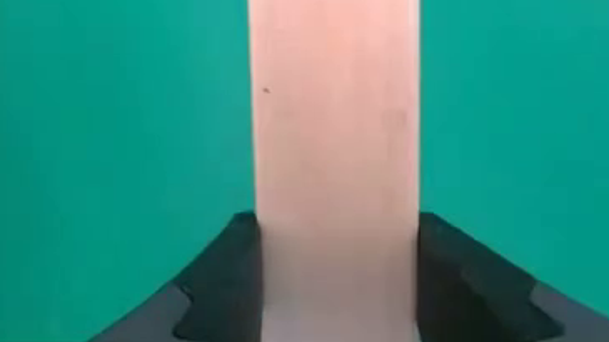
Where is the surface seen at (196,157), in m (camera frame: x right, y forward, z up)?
(-0.040, 0.194, 0.005)

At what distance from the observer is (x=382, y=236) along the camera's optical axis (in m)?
0.098

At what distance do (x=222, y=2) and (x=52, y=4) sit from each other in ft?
0.242

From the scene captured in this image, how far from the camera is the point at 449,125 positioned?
0.197 m

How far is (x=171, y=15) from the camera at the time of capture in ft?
0.714

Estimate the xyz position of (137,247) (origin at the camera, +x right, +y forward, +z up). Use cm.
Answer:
(-5.7, 18.2, -2.6)

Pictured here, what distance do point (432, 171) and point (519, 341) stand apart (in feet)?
0.431

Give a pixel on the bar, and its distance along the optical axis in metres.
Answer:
(332,40), 0.093 metres

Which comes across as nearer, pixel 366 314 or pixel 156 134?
pixel 366 314

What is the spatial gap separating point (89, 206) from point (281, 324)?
114 millimetres

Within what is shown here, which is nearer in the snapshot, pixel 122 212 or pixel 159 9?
pixel 122 212

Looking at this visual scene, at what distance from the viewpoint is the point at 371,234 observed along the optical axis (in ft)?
0.320

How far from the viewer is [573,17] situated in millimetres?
214

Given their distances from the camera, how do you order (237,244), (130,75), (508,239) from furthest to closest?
1. (130,75)
2. (508,239)
3. (237,244)

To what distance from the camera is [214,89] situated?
0.670ft

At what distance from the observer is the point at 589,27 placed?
0.696 feet

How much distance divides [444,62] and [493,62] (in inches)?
0.72

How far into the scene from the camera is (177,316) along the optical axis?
0.064m
